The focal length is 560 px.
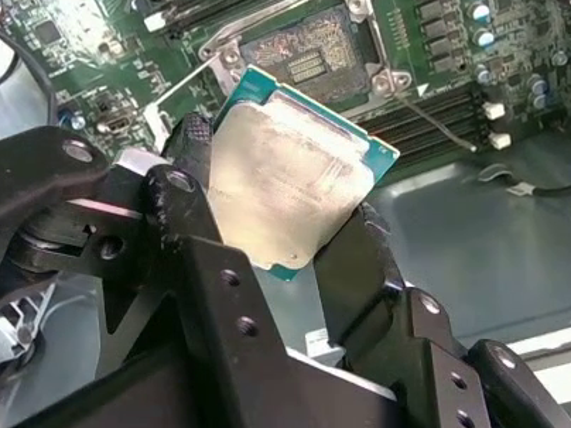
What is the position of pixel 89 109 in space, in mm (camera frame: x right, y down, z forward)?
(-113, -61, 317)

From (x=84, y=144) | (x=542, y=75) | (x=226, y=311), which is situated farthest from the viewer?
(x=542, y=75)

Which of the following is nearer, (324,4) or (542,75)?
(324,4)

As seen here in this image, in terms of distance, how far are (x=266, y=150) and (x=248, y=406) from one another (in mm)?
84

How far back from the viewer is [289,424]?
6.6 centimetres

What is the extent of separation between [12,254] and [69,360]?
26.7 centimetres

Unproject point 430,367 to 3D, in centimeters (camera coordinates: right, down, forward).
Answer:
(2.4, 2.6, 9.6)

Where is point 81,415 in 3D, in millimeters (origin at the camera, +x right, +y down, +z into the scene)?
(-23, 22, 60)

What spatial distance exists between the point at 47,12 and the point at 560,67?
0.914ft

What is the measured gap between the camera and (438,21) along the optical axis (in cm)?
29.7

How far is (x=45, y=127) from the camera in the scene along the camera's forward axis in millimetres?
101

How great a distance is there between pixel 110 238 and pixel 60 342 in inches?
11.15

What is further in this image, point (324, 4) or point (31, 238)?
point (324, 4)

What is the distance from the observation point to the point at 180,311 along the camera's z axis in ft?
0.272

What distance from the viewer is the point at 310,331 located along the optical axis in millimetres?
285

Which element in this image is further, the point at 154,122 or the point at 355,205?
the point at 154,122

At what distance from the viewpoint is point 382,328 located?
0.394ft

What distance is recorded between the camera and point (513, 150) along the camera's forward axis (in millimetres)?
339

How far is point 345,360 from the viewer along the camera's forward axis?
125 mm

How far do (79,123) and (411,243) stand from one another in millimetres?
201

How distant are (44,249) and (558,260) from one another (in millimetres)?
240

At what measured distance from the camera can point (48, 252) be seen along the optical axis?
0.097m

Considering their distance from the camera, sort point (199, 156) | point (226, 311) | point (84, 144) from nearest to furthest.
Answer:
point (226, 311) → point (84, 144) → point (199, 156)
